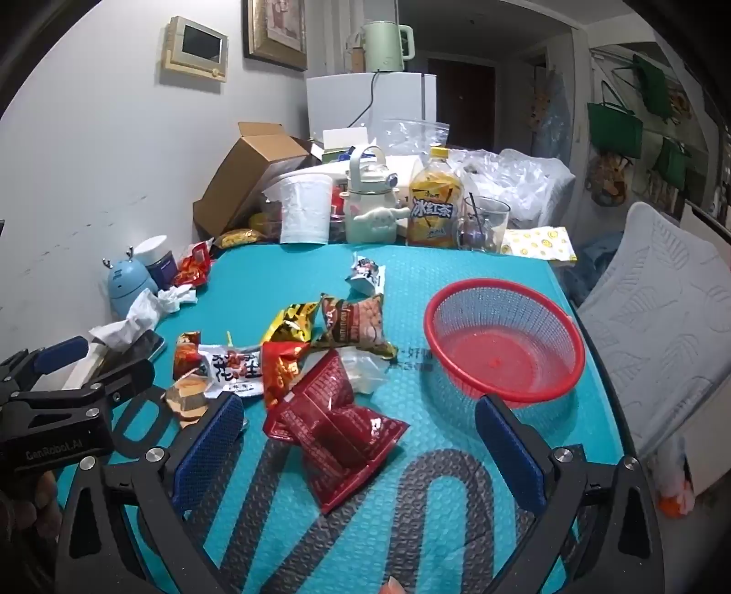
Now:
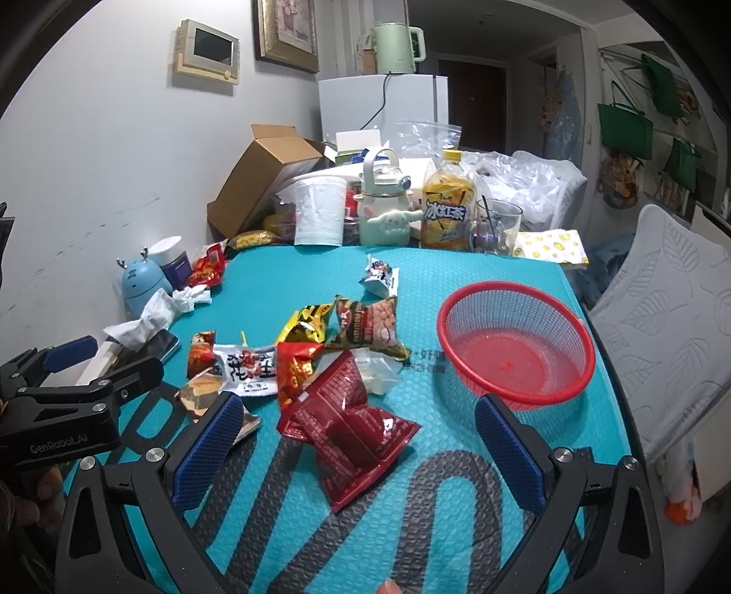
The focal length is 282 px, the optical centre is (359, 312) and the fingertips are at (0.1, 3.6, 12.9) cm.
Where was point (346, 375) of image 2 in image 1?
[332, 374]
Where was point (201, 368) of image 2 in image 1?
[186, 369]
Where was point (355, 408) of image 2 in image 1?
[342, 408]
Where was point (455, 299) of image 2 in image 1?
[442, 296]
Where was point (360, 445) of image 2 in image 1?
[348, 445]
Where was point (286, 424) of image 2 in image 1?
[272, 425]
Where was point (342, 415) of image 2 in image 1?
[329, 415]
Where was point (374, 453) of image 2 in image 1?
[363, 454]
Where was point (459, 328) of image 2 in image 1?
[447, 325]
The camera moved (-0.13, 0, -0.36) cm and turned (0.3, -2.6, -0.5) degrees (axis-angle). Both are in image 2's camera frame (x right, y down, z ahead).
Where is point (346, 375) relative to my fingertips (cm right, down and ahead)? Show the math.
In image 1: (332, 374)
Lens distortion: small
Without the rotation = (332, 374) rotated by (-0.3, 2.6, 0.5) degrees = (344, 375)
Shift in x = 344 - 346 = -2 px, too small to triangulate
Depth by eye ~ 22.0 cm
Right of the camera = (x - centre x) * depth / focal length = (346 - 359) * 22.0 / 282 = -1.0 cm
Down from the camera = (y - centre y) * depth / focal length = (375 - 312) * 22.0 / 282 = 4.9 cm
From the fingertips = (right, down, depth) - fingertips = (-1.0, 4.9, 22.0) - (0.1, 3.6, 12.9) = (-1.1, 1.3, 9.1) cm
If I closed now, would that point be between the fingertips? no
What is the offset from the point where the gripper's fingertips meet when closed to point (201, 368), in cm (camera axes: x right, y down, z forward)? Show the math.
In image 1: (186, 369)
Lens distortion: too large to triangulate
Depth by eye ~ 28.8 cm
Right of the camera ~ -18.5 cm
Down from the camera ~ 6.6 cm
From the fingertips = (right, down, depth) - fingertips = (-18.5, 6.6, 28.8) - (0.1, 3.6, 12.9) = (-18.6, 3.0, 15.9) cm
If I closed now, would that point be between the fingertips? no
